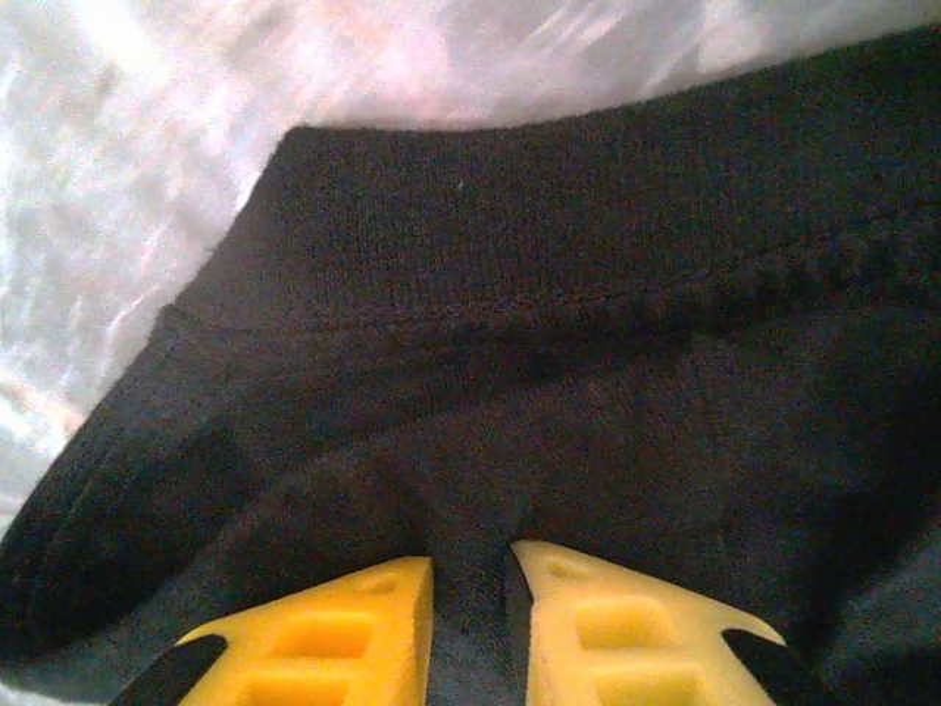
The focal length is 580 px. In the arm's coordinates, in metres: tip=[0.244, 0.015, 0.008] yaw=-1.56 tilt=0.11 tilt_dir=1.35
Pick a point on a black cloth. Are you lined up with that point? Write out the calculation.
Black cloth: at (635, 334)
Where the gripper would land: (470, 568)
Gap right in the picture ~ 0.022 m
Gap up in the picture ~ 0.041 m
Picture right, in the arm's axes = (cos(yaw), sin(yaw)) = (cos(-1.56), sin(-1.56)) = (0.011, -1.000)
Picture up, in the arm's axes = (-sin(yaw), cos(yaw)) = (1.000, 0.011)
Move = gap right * picture right + gap up * picture up = 0.022 * (0.011, -1.000) + 0.041 * (1.000, 0.011) = (0.041, -0.022) m
New position = tip + move = (0.244, 0.015) + (0.041, -0.022) = (0.285, -0.007) m
Distance to move = sqrt(0.041**2 + (-0.022)**2) = 0.047 m
Lined up (within 0.02 m)? 0.047 >= 0.02, so no
